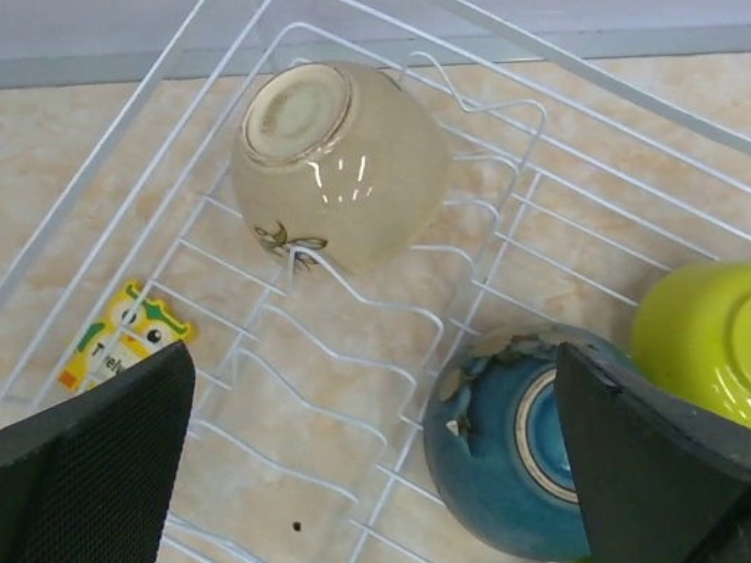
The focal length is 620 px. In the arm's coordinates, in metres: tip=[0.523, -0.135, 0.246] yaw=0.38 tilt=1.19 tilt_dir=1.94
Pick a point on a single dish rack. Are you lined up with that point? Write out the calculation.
Single dish rack: pixel (315, 408)
Where the gripper would land if lowered vertically: (357, 434)
Offset right in the image ≈ -0.025 m
Offset up in the image ≈ 0.014 m
Image right, in the arm's axes = (cos(yaw), sin(yaw)) = (cos(0.38), sin(0.38)) = (0.929, 0.371)
Image up, in the arm's axes = (-sin(yaw), cos(yaw)) = (-0.371, 0.929)
Move = offset right × image right + offset up × image up = -0.025 × (0.929, 0.371) + 0.014 × (-0.371, 0.929) = (-0.028, 0.004) m
Target = tip + move = (0.523, -0.135) + (-0.028, 0.004) = (0.495, -0.131) m
Length of the move = √((-0.028)² + 0.004²) = 0.028 m
Lined up (within 0.02 m)? 0.028 ≥ 0.02, so no
